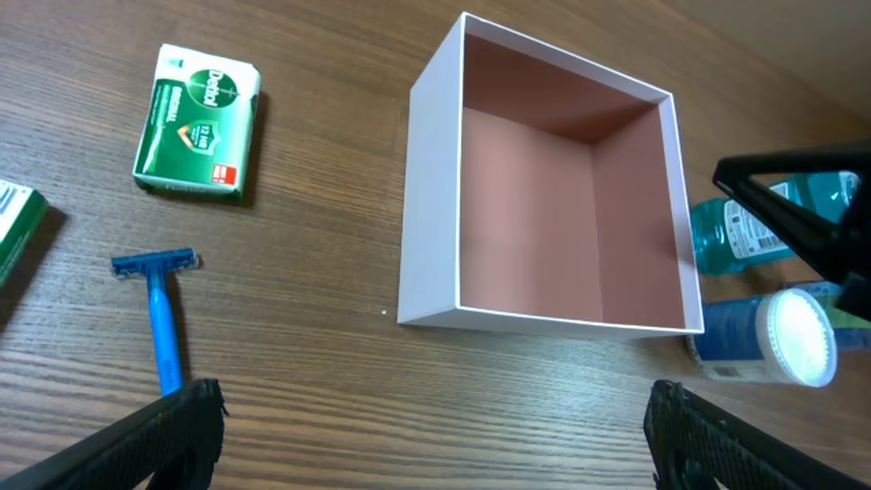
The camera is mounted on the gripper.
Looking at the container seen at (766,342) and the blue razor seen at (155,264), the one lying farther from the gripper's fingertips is the container.
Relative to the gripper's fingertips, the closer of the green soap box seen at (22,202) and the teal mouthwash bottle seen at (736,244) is the green soap box.
